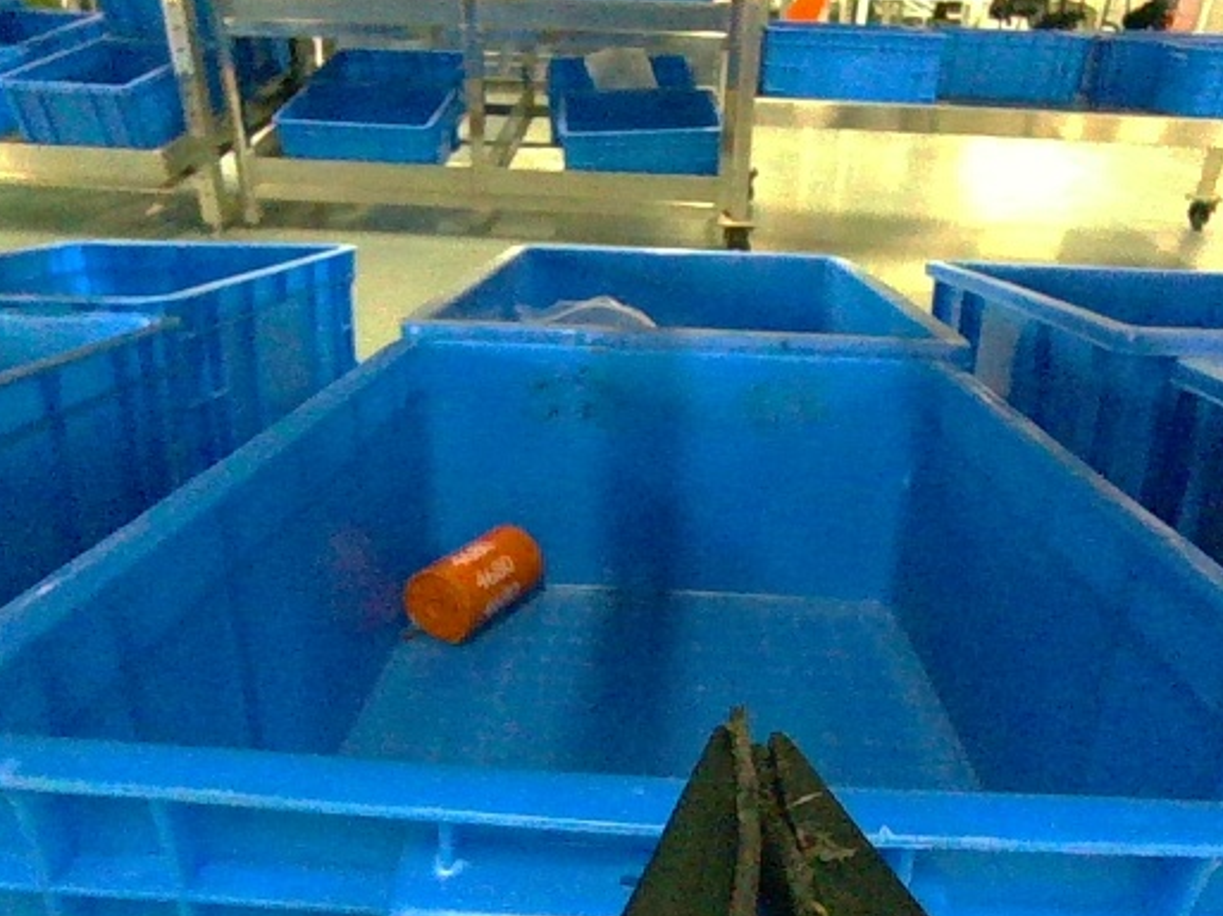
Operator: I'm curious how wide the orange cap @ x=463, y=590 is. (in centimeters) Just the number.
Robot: 4.2
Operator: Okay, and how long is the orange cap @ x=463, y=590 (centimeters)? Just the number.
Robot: 9.0
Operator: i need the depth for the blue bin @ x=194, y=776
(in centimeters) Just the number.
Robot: 17.4
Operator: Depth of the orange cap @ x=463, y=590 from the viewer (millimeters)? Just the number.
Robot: 534
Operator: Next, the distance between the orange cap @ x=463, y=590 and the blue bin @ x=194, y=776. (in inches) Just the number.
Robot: 14.2
